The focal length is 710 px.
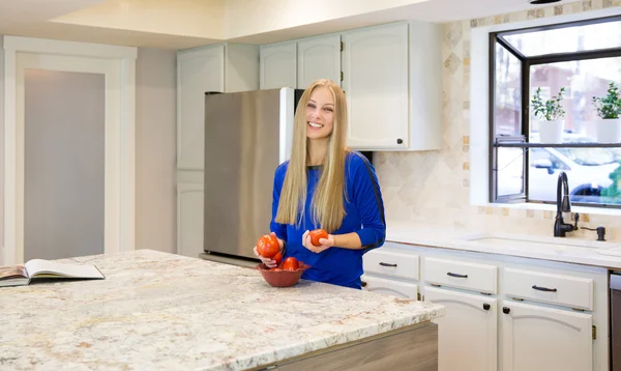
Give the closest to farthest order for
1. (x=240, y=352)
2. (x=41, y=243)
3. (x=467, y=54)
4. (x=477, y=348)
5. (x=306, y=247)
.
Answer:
1. (x=240, y=352)
2. (x=306, y=247)
3. (x=477, y=348)
4. (x=467, y=54)
5. (x=41, y=243)

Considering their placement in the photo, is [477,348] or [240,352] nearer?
[240,352]

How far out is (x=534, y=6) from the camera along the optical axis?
3553 millimetres

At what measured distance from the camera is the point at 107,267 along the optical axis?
2.67 metres

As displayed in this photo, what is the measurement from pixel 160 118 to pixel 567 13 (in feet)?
9.73

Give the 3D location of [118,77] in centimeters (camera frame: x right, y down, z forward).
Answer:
(-138, -78, 508)

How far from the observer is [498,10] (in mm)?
3691

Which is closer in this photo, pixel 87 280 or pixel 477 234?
pixel 87 280

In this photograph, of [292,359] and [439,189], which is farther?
[439,189]

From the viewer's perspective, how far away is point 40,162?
4805 millimetres

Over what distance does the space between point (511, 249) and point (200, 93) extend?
2.68 metres

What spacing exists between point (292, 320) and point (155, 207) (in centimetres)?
359

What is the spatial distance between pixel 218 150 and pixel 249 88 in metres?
0.64

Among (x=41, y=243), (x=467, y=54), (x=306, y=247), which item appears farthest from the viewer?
(x=41, y=243)

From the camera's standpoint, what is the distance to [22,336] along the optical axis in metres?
1.70

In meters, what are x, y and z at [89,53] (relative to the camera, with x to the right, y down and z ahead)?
(-1.52, -0.91, 4.87)

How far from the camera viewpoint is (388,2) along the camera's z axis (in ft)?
11.9

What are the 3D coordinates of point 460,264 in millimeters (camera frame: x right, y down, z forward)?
(714, 378, 3385)

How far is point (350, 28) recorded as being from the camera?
4.20 m

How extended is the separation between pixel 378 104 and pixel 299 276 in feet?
6.51

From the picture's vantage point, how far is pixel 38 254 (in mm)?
4793

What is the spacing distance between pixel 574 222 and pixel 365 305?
6.43ft

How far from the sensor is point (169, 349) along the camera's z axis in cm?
158
